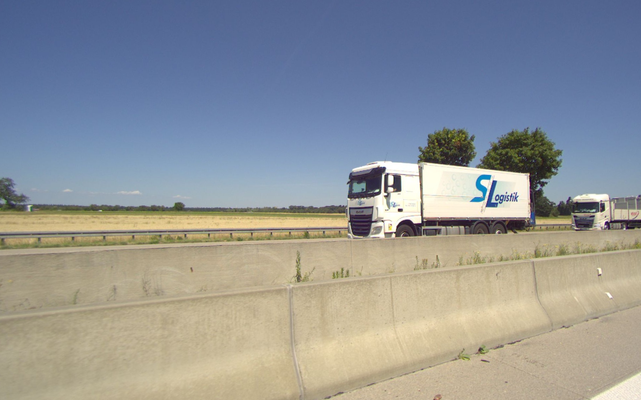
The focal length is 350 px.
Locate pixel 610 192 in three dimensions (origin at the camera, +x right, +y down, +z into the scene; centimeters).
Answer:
(2842, -69, 3346)

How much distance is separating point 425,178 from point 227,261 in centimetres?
1158

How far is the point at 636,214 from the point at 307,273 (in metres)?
46.0

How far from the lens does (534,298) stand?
14.5ft

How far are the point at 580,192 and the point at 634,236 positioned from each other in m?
28.1

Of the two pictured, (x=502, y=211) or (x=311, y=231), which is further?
(x=311, y=231)

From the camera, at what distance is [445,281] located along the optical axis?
3.72m

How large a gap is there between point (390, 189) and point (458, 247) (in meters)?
9.93

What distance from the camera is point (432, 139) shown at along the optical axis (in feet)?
110

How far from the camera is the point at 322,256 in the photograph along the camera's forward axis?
18.2 ft

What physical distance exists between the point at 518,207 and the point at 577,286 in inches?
572

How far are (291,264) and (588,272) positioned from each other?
4549 millimetres

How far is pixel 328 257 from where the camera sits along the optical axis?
18.3 feet

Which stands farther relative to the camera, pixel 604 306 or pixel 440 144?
pixel 440 144

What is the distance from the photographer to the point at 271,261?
200 inches

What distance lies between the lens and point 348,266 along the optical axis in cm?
564

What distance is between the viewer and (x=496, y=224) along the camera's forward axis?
1703 centimetres

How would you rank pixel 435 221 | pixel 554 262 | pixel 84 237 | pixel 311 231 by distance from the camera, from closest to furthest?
pixel 554 262 → pixel 435 221 → pixel 84 237 → pixel 311 231

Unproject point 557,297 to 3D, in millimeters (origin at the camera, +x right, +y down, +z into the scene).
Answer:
(3231, 1284, 4663)

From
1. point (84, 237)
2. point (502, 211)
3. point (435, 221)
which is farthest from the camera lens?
point (84, 237)

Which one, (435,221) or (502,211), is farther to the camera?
(502,211)

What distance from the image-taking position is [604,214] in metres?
32.7

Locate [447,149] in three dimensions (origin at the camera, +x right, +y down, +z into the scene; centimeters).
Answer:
(1255, -480, 3396)
